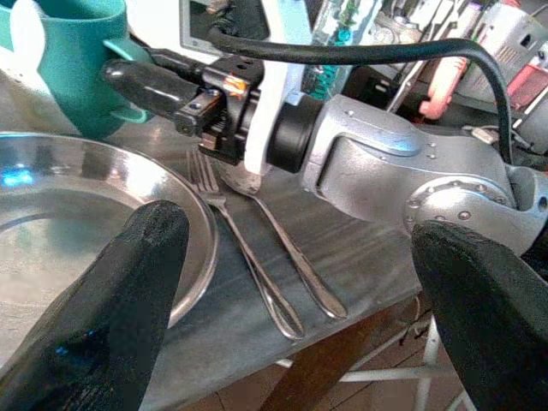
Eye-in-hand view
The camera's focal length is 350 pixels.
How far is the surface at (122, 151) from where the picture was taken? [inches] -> 9.0
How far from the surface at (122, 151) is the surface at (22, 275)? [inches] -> 3.7
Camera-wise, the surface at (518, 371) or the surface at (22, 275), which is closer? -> surface at (518, 371)
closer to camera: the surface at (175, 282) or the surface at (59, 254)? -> surface at (175, 282)
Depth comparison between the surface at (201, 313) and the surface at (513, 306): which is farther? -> surface at (201, 313)
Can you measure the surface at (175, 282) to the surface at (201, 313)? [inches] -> 4.5
